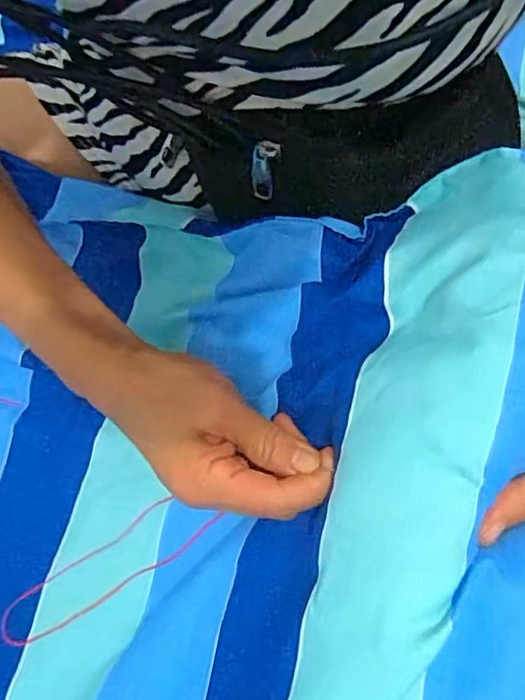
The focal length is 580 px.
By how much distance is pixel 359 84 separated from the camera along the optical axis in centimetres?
26.2

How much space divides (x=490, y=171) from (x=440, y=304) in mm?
73

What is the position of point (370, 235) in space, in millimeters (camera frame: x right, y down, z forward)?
(62, -64, 327)

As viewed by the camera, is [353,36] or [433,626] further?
[353,36]

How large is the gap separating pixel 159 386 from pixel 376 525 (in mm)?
118

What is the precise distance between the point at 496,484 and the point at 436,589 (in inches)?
1.93

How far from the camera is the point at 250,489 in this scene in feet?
0.862

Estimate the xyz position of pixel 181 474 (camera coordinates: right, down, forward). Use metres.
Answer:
(-0.036, 0.058, 0.267)

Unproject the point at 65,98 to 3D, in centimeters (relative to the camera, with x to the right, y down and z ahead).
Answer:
(-15.4, -19.9, 49.6)

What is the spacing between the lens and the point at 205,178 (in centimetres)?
37.3

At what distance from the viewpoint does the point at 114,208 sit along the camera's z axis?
1.359 feet

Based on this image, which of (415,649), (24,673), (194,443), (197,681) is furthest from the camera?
(24,673)

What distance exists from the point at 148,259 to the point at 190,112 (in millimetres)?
99

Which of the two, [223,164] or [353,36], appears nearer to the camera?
[353,36]

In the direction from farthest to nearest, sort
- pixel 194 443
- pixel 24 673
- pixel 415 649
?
pixel 24 673
pixel 194 443
pixel 415 649

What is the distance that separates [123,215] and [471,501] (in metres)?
0.293

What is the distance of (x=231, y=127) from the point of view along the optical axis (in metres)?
0.331

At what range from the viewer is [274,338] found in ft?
1.081

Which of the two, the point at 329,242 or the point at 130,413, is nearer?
the point at 130,413

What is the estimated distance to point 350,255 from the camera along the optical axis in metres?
0.330

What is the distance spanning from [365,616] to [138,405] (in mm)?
138

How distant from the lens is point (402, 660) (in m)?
0.213

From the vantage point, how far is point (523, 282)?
0.234 meters
